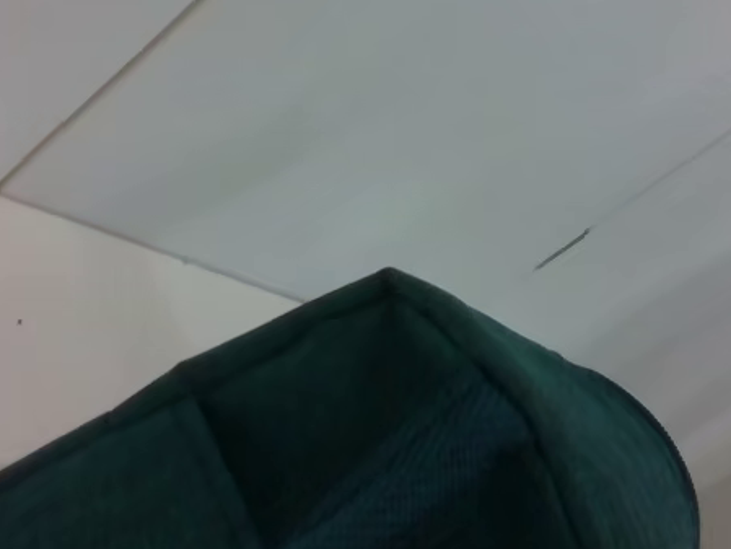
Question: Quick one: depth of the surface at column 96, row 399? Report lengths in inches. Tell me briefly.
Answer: Roughly 16 in.

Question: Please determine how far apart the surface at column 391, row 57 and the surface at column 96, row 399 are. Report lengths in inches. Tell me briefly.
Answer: 8 in or so.

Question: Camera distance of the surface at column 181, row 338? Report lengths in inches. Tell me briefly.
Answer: 19 in from the camera.

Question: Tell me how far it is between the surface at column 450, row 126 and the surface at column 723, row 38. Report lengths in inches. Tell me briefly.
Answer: 6 in or so.

